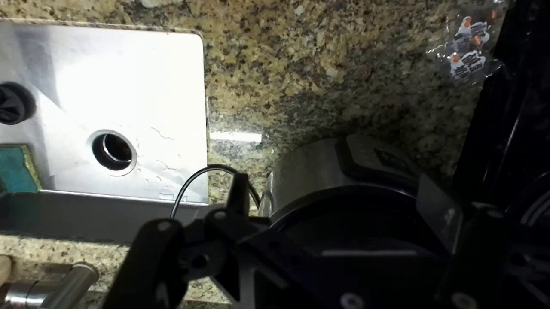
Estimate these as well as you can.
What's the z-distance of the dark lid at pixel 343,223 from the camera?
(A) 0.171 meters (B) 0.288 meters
B
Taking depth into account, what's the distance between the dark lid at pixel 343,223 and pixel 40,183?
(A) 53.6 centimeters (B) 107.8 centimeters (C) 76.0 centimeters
C
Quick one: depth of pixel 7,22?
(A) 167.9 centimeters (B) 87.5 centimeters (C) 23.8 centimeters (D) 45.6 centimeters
D
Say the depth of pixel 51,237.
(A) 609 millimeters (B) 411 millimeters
A
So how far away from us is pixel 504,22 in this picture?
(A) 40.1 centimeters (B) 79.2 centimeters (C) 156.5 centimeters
A
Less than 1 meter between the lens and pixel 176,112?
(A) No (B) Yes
B
